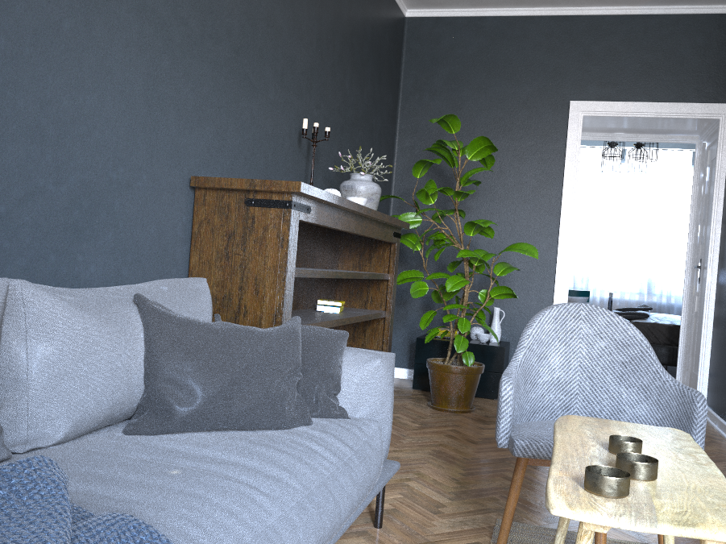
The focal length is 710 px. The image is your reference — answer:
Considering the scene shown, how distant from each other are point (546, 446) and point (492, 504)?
0.76 metres

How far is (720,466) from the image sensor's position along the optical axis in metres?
3.66

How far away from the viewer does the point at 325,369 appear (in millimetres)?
2163

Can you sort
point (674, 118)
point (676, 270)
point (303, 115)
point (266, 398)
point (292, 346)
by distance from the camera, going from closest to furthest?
point (266, 398), point (292, 346), point (303, 115), point (674, 118), point (676, 270)

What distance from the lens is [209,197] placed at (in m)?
2.77

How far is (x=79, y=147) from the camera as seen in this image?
2148mm

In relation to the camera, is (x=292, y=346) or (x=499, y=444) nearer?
(x=292, y=346)

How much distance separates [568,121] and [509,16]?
965mm

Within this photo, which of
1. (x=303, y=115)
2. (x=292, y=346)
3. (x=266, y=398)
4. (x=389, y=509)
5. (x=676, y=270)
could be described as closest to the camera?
(x=266, y=398)

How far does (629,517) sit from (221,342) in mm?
1137

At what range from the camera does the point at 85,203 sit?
2194 millimetres

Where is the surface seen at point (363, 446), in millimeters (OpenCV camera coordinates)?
(0, 496, 2034)

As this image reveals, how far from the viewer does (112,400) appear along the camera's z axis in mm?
1720

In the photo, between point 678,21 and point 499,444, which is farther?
point 678,21

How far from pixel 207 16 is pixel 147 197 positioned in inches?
31.9

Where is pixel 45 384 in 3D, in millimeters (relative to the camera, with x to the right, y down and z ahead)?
(-701, 247, 1590)

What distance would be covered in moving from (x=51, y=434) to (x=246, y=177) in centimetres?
184

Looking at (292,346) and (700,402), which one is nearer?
(292,346)

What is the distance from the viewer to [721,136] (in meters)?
5.18

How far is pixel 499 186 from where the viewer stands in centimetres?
563

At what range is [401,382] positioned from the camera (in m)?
5.58

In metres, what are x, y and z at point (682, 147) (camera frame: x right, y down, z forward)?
(4.36, -1.71, 9.69)

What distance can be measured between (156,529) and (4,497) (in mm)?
225
